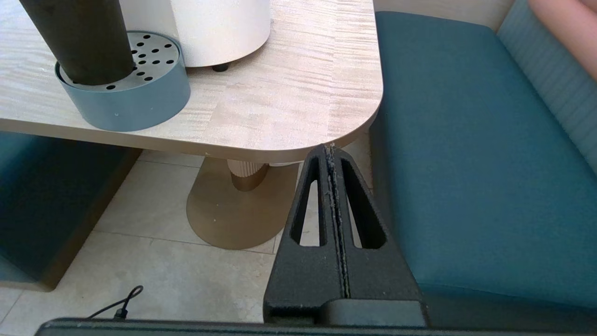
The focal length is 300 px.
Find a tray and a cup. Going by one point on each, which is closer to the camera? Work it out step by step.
Tray: pixel (135, 100), depth ≈ 28.1 cm
Cup: pixel (79, 41), depth ≈ 24.5 cm
Compare the depths: 24.5 < 28.1
Closer: cup
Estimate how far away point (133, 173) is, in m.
1.102
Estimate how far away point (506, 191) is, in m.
0.598
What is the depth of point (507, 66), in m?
0.947
